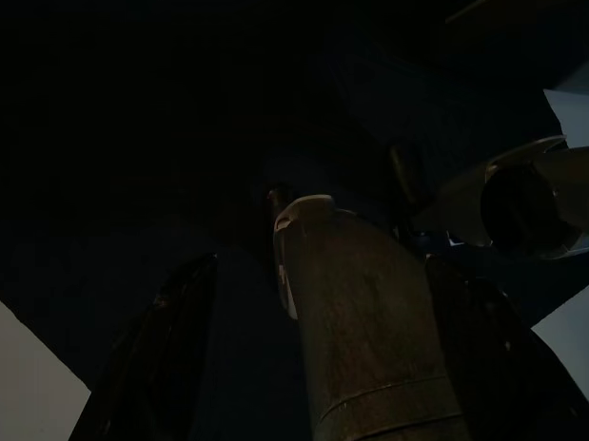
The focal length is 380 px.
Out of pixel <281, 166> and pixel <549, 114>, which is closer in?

pixel <281, 166>

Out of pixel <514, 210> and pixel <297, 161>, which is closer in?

pixel <514, 210>

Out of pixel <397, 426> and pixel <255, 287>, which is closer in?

pixel <397, 426>

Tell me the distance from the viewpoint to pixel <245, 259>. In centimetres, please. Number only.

62.2

